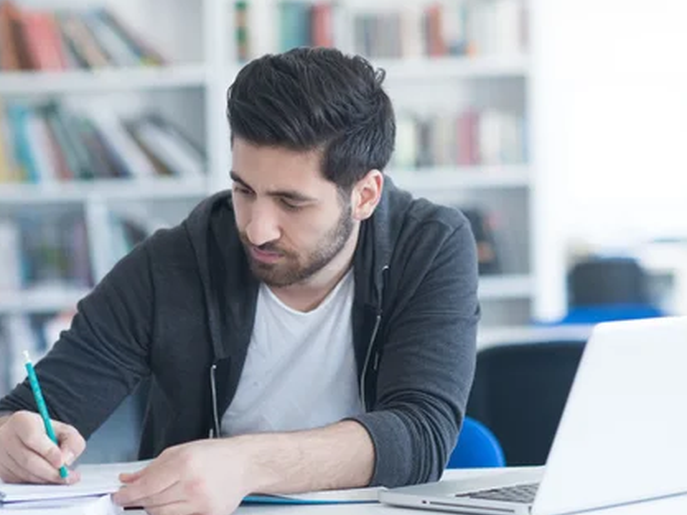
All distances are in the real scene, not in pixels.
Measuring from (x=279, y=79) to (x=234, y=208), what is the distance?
0.19 meters

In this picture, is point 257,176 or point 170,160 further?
point 170,160

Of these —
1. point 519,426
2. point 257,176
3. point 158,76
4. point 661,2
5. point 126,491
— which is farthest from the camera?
point 661,2

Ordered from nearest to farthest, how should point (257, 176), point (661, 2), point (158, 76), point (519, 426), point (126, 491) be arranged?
1. point (126, 491)
2. point (257, 176)
3. point (519, 426)
4. point (158, 76)
5. point (661, 2)

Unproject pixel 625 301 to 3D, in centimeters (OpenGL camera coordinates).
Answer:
(126, -20, -639)

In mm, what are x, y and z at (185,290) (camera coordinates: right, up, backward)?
(-231, -48, -2080)

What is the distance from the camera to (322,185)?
6.43 ft

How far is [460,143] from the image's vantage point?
4.92 m

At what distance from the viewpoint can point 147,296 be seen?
6.81ft

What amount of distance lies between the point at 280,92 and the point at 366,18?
3.05 meters

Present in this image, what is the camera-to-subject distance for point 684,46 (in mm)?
10069

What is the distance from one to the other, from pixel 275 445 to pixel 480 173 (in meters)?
3.34

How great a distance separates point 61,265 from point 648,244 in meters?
6.18

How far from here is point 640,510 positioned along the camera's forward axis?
156cm

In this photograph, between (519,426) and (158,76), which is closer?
(519,426)

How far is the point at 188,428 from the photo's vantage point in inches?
84.1

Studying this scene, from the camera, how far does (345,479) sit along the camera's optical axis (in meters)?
1.69

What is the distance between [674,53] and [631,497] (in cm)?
902

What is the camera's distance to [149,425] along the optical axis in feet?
7.27

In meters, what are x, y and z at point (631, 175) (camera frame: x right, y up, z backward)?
(2.21, 0.63, -10.94)

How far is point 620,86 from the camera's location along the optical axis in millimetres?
10672

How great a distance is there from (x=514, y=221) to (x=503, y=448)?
205 centimetres

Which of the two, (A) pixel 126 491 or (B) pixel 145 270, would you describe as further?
(B) pixel 145 270
